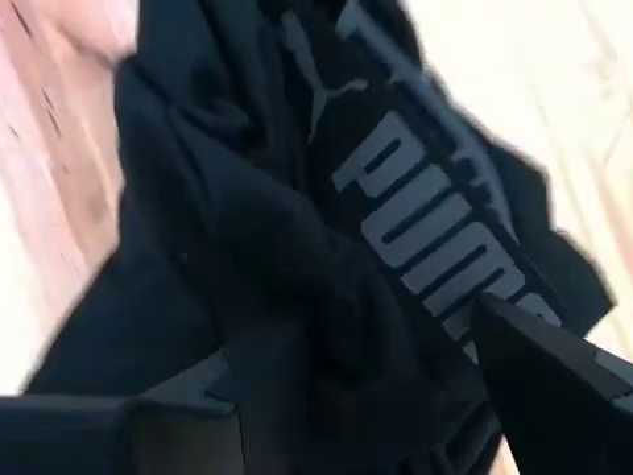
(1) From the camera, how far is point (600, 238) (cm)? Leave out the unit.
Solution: 16.1
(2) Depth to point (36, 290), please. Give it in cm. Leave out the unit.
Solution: 16.2
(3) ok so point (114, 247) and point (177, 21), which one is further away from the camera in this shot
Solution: point (114, 247)
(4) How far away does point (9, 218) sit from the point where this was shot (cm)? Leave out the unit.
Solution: 16.6
